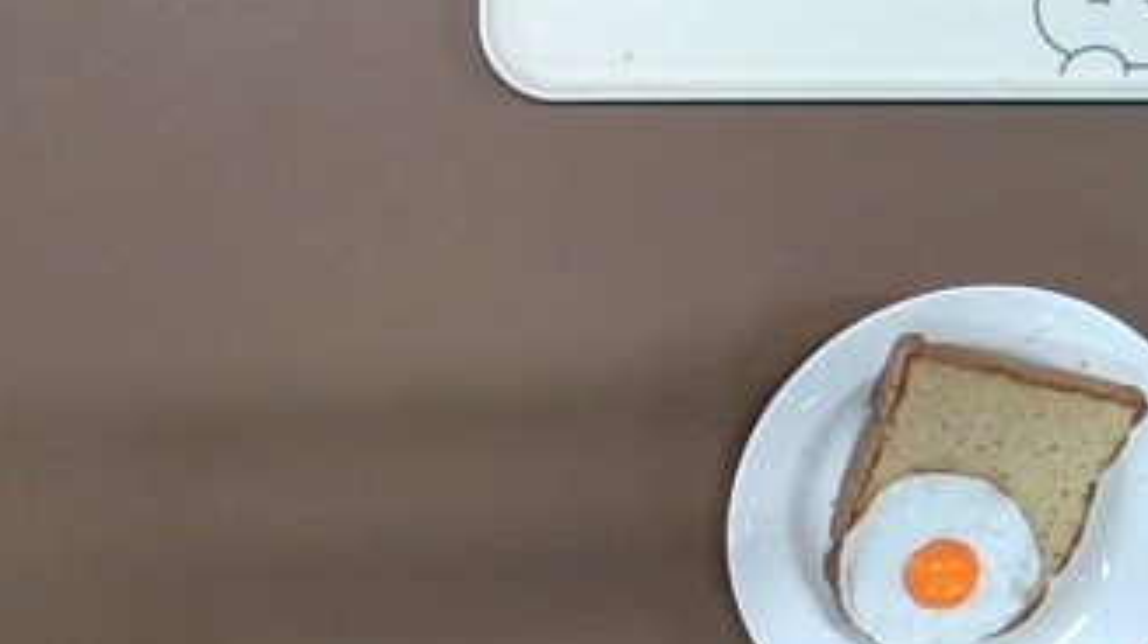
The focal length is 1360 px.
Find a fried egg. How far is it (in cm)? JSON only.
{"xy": [936, 561], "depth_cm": 61.1}
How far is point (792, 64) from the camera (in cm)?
59.8
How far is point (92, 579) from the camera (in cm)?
64.4
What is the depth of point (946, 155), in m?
0.61
